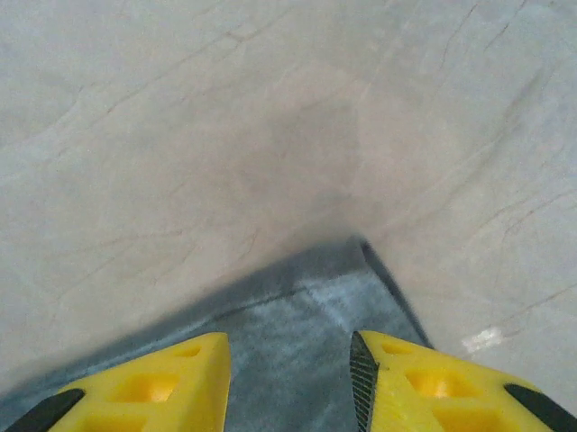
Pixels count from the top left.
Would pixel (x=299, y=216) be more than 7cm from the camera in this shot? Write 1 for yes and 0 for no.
1
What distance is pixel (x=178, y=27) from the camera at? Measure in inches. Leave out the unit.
4.4
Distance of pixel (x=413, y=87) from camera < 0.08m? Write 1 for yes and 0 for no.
0
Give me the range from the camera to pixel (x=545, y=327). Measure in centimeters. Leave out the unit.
12.5
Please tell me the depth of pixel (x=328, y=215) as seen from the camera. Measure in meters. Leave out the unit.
0.122
